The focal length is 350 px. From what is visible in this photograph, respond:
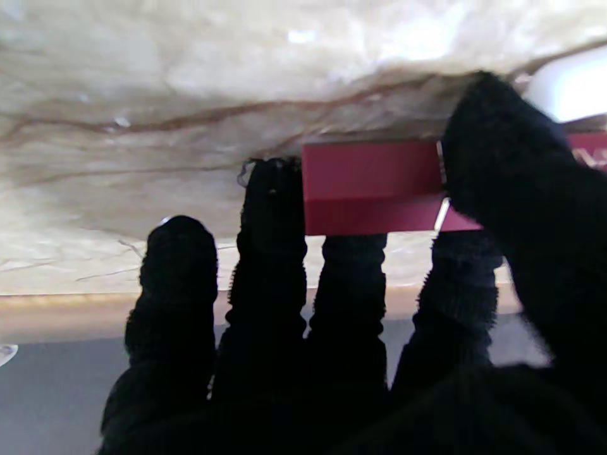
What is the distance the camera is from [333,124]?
0.09m

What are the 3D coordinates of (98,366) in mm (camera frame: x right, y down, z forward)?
(-166, 113, 283)

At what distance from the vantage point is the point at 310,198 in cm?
8.7

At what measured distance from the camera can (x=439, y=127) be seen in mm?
89

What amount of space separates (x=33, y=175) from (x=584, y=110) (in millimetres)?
142

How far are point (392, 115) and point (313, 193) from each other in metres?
0.03

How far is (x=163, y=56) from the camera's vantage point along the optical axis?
0.06 m

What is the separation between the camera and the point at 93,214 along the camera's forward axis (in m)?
0.13

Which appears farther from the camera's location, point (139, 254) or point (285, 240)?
point (139, 254)

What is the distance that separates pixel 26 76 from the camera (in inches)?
2.55

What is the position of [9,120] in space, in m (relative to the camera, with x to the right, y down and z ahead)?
(-0.064, -0.023, 0.076)

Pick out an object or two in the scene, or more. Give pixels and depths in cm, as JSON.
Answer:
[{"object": "red box", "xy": [372, 186], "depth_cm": 8.7}]

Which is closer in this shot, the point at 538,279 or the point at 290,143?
the point at 538,279

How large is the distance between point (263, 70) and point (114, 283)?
0.774ft

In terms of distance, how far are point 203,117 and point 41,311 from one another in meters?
0.28

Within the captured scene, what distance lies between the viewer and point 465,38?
0.202ft

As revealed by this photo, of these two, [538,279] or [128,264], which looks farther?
[128,264]

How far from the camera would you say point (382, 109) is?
0.262 ft
